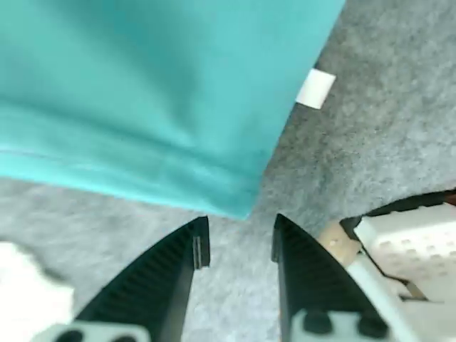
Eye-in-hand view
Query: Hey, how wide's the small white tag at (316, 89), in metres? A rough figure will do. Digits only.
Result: 0.01
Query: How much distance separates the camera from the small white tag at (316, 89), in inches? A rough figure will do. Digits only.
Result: 5
